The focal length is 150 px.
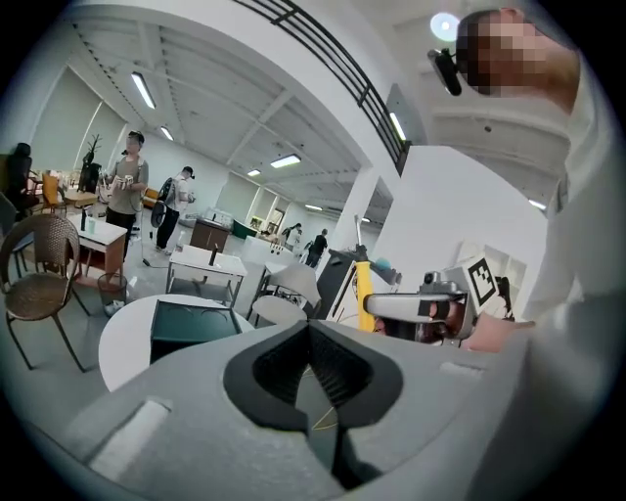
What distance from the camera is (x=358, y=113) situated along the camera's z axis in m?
1.468

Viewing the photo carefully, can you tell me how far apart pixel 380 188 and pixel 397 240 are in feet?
3.282

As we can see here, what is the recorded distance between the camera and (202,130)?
2.762m

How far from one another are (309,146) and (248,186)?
410.4 centimetres

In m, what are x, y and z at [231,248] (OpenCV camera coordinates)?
(-2.423, -0.013, 4.284)

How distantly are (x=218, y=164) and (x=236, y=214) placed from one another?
2.141 m

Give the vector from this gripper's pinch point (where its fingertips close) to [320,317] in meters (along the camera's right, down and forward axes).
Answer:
(0.102, 0.642, 1.293)

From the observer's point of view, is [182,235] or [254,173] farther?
[254,173]

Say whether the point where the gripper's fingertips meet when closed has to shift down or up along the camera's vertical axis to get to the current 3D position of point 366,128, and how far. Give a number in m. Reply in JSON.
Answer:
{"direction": "up", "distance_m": 1.703}

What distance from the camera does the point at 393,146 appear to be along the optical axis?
239.9 centimetres

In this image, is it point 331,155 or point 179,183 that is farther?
point 331,155

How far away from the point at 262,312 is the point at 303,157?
3.178 m

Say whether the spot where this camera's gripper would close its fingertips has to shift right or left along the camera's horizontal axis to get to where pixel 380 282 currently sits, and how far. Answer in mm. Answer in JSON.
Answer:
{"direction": "right", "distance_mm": 610}

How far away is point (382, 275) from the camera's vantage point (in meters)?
1.212

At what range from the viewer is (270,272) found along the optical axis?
181.9 cm

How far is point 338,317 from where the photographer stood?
1287 millimetres

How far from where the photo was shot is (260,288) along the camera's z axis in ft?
3.576

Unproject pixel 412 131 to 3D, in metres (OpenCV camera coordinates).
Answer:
(2.990, -3.403, 3.099)

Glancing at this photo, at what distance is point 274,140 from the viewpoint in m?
2.698

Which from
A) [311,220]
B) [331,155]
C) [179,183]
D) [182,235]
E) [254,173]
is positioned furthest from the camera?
[311,220]

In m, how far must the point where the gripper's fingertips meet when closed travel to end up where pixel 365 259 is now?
0.103

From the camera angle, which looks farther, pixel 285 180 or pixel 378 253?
pixel 285 180

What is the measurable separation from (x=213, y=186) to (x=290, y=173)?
3226mm

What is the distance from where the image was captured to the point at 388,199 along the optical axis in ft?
8.921

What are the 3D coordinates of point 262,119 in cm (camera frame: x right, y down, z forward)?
(-72.7, -200.8, 181.4)

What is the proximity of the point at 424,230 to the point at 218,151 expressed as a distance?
6.020 metres

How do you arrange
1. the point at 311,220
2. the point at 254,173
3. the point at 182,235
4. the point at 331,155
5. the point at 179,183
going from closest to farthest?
1. the point at 182,235
2. the point at 179,183
3. the point at 331,155
4. the point at 254,173
5. the point at 311,220
